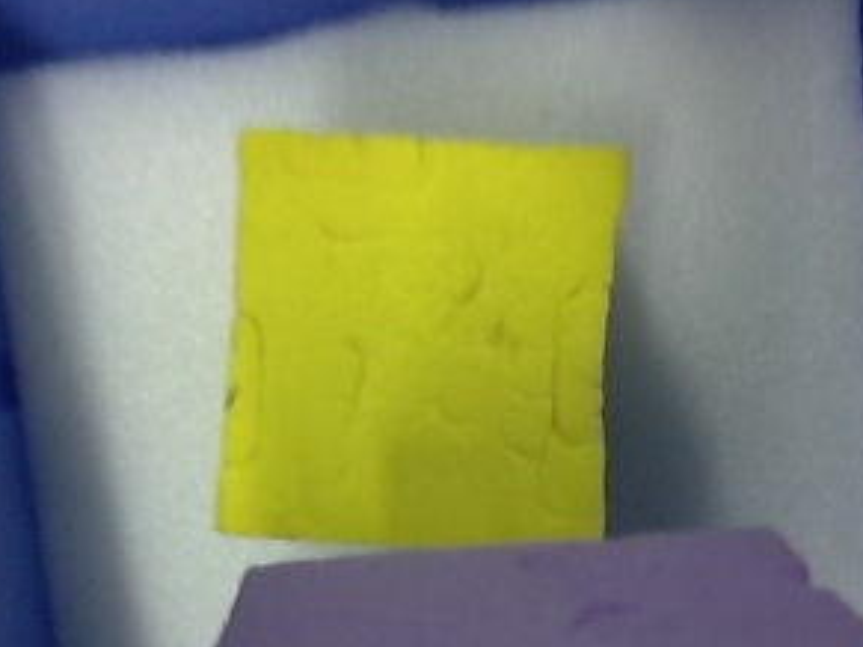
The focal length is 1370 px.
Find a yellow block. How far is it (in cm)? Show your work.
Pixel: (425, 280)
Opposite edges: (236, 329), (603, 351)
Size in the image = √((603 - 236)² + (351 - 329)²) = 368 px
True size ≈ 5.4 cm
Distance from the camera = focal length · true size / size in the image = 1370 · 5.4 / 368 = 20.1 cm
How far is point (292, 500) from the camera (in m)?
0.20
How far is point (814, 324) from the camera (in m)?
0.26
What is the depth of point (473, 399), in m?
0.20
